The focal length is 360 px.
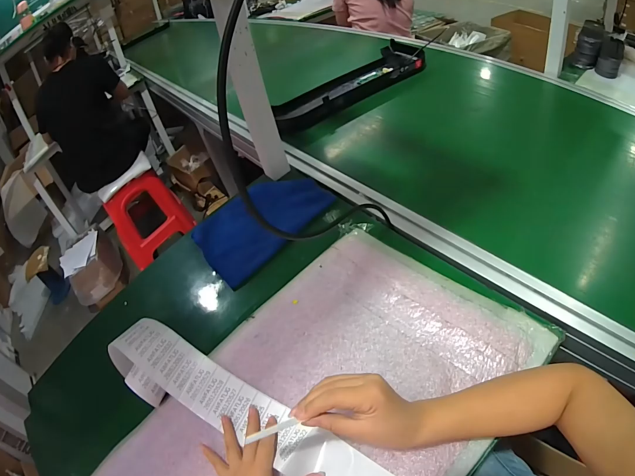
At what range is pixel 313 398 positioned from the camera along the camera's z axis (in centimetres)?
29.2

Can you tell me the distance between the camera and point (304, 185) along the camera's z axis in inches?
25.81

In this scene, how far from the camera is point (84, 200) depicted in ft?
8.13

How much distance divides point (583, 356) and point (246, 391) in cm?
44.6

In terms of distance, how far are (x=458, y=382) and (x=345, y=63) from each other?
170.9cm

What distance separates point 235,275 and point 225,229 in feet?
0.33

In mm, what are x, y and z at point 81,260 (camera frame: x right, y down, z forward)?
(-1279, 128, 1621)

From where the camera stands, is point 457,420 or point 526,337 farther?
point 526,337

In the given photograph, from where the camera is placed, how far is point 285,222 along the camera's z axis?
584 mm

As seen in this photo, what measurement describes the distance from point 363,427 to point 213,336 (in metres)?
0.29

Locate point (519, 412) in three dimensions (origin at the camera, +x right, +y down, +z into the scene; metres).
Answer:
(0.185, 0.178, 0.286)

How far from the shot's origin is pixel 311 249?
21.97 inches

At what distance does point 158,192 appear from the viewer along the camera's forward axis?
177.0 cm

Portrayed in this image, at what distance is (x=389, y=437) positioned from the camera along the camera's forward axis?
0.944 feet

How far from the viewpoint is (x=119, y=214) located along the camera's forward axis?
165.1cm

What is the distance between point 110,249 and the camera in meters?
1.86

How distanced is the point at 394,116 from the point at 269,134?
0.33 meters

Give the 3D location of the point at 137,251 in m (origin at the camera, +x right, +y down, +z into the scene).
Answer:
(-0.983, 0.080, 1.782)

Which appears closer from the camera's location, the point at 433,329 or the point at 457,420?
the point at 457,420

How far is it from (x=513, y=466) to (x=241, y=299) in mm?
514
